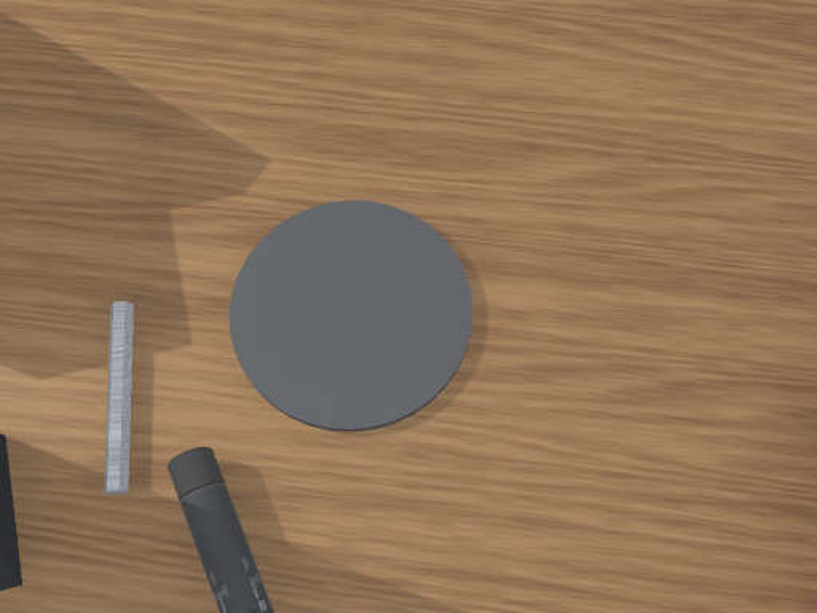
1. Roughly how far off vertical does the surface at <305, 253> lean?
90°
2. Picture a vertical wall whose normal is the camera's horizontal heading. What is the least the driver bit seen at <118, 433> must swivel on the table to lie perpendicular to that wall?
2°
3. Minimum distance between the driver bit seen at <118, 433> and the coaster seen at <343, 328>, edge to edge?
35 millimeters
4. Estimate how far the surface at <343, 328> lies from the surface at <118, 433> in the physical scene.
87 millimeters
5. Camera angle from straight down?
20°
